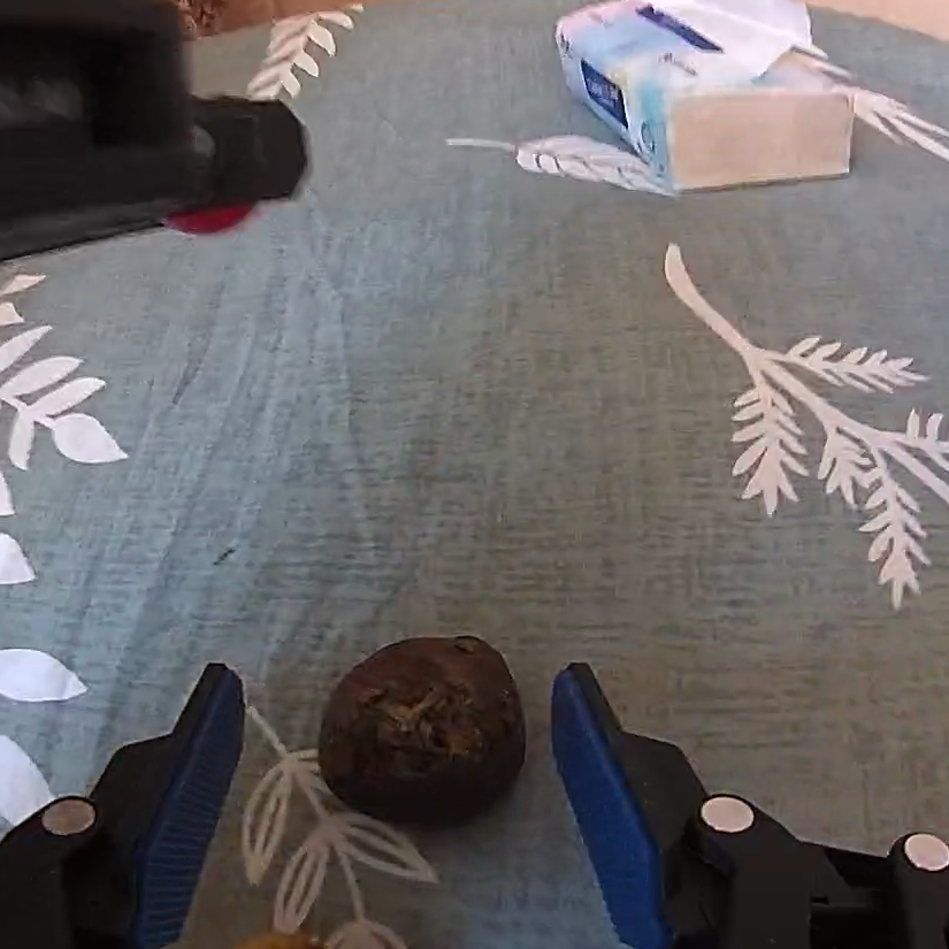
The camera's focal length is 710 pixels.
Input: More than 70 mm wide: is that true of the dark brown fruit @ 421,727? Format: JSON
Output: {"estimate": false}
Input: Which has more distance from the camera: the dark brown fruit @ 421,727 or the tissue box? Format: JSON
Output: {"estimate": "tissue box"}
